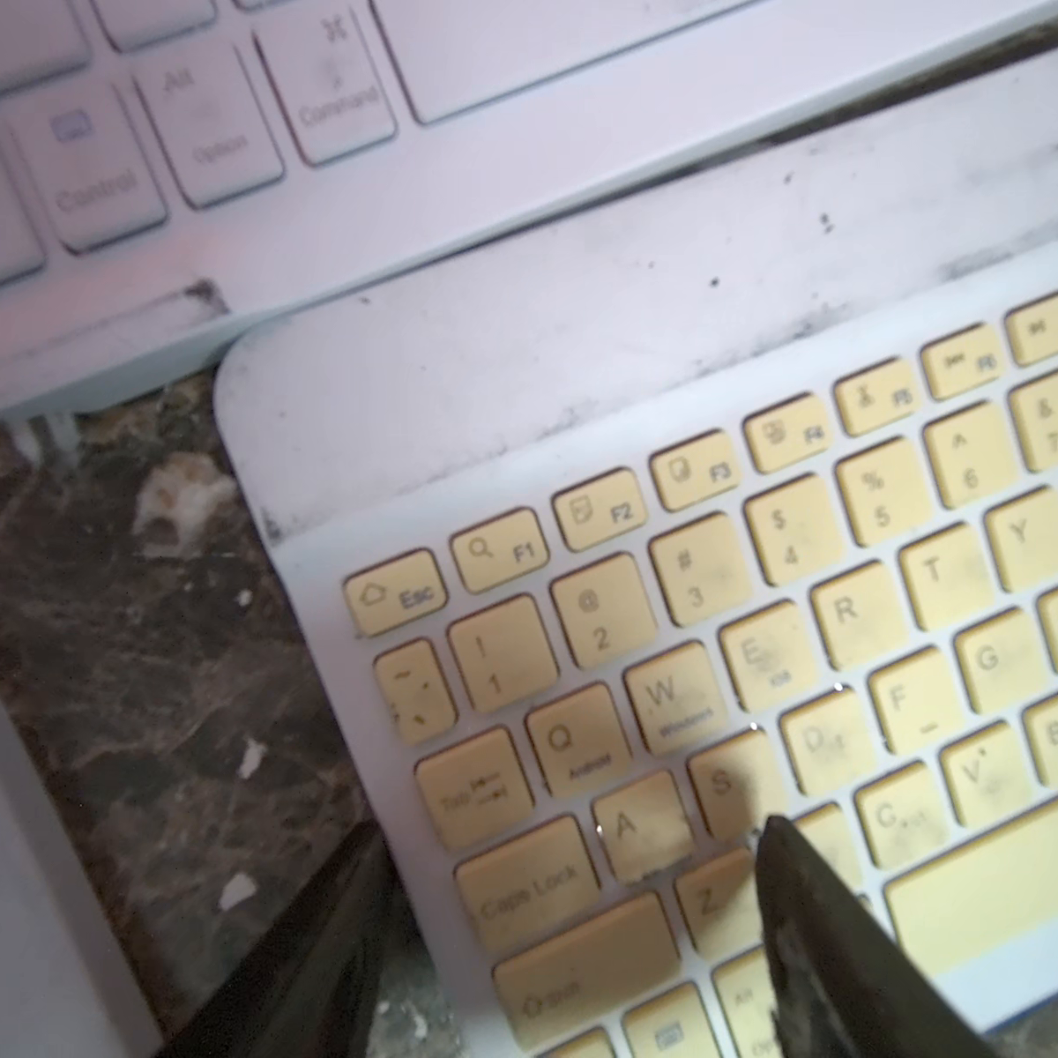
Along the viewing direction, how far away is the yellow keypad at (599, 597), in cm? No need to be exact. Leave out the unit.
9
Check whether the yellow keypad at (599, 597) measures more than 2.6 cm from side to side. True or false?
false
